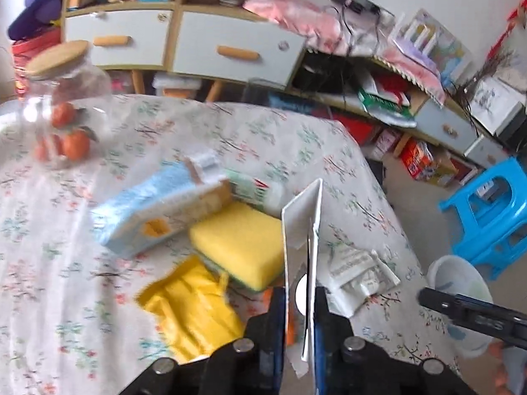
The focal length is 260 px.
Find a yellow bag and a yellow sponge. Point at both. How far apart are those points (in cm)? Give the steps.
Yellow bag: pixel (196, 317), depth ≈ 18.3 cm
Yellow sponge: pixel (242, 240), depth ≈ 19.7 cm
Offset in the image plane ≈ 7.1 cm
Depth offset = 19.7 - 18.3 = 1.4 cm
Distance = sqrt(offset in the image plane^2 + depth offset^2) = sqrt(7.1^2 + 1.4^2) = 7.2 cm
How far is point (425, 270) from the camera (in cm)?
82.3
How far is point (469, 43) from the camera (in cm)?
80.9
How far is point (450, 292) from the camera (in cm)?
45.7
